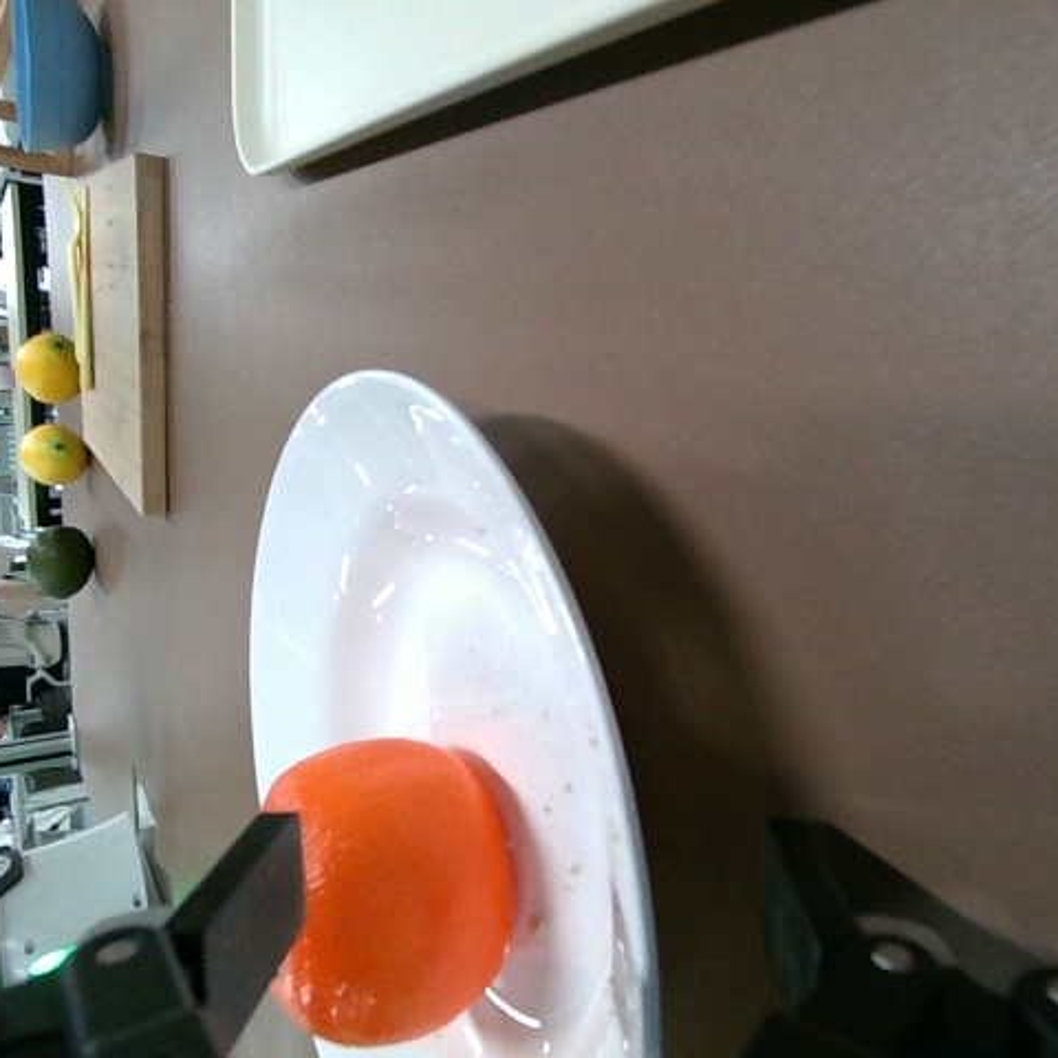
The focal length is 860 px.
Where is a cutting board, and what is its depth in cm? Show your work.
Pixel: (126, 406)
Edges: (124, 159), (124, 492)
Span in pixels = 492 - 159 = 333 px
True span ~ 23.9 cm
Distance from the camera = focal length * true span / span in pixels = 860 * 23.9 / 333 = 61.7 cm
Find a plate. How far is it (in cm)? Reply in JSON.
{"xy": [415, 616], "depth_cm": 25.4}
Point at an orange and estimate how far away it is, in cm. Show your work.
Pixel: (47, 364)
Edges: (43, 333), (49, 401)
Span in pixels = sqrt((49 - 43)**2 + (401 - 333)**2) = 68 px
True span ~ 7.0 cm
Distance from the camera = focal length * true span / span in pixels = 860 * 7.0 / 68 = 88.5 cm
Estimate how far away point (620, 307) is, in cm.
18.3
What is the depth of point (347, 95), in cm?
29.0
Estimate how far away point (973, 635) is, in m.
0.123
